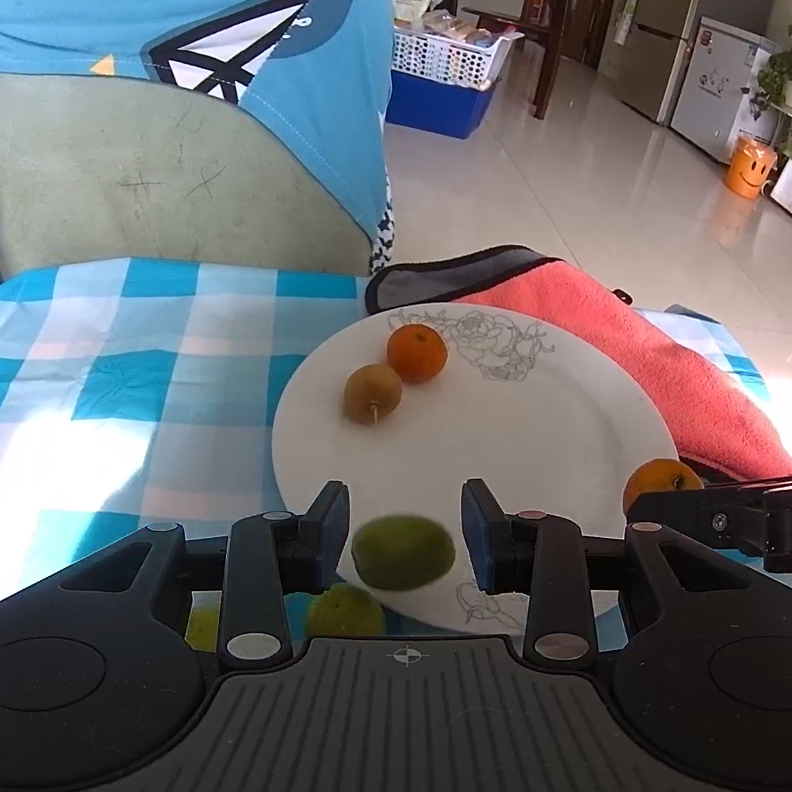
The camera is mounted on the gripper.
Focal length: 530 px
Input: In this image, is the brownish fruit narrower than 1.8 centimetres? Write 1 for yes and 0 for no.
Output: 0
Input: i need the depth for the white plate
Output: The white plate appears at a camera distance of 26.4 centimetres.
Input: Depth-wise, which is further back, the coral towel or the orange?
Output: Out of the coral towel and the orange, the one further from the camera is the coral towel.
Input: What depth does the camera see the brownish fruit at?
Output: Along the camera's viewing axis, the brownish fruit is 24.9 centimetres out.
